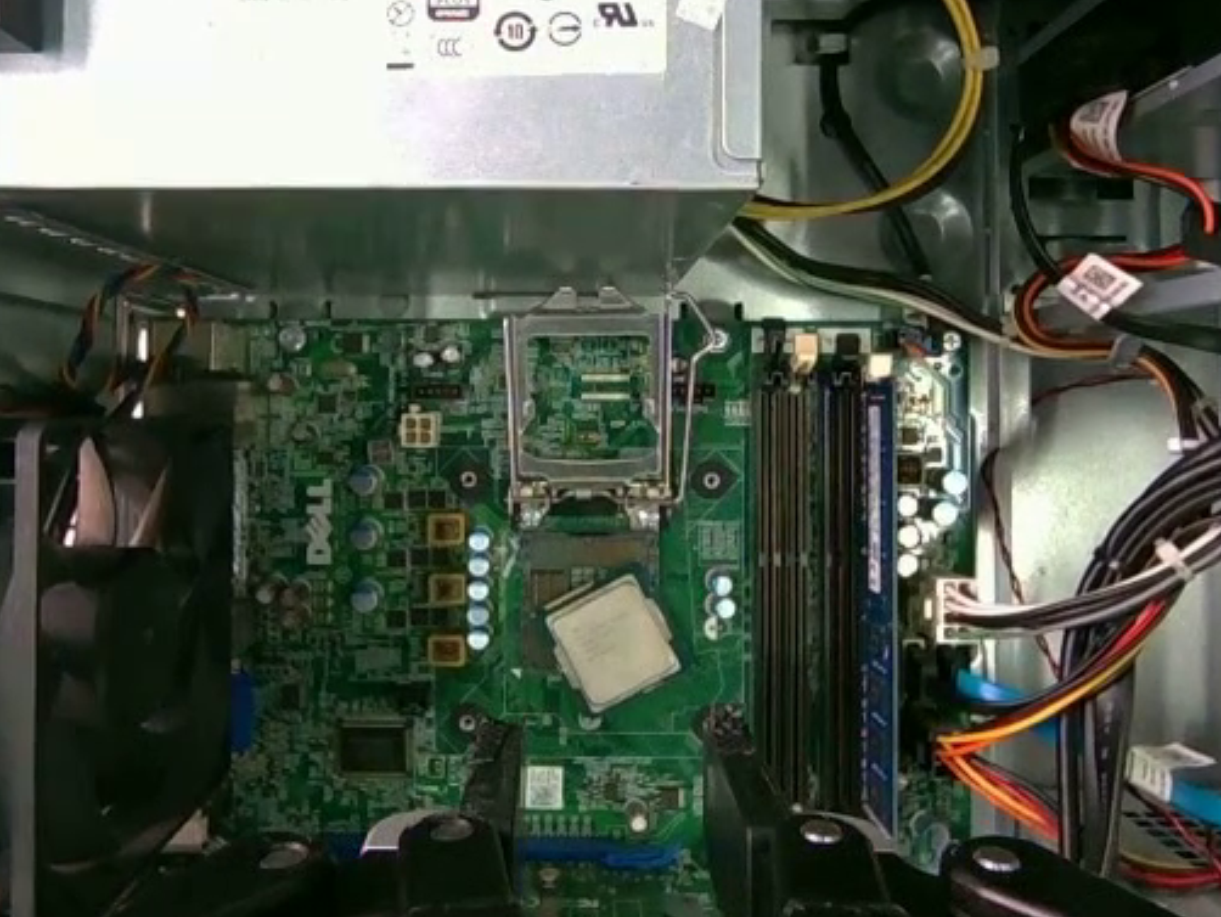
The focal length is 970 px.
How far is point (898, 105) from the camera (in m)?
0.314
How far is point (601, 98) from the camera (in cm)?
16.0
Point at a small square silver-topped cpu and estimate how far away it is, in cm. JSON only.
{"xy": [614, 633], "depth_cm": 29.1}
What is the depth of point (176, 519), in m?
0.241
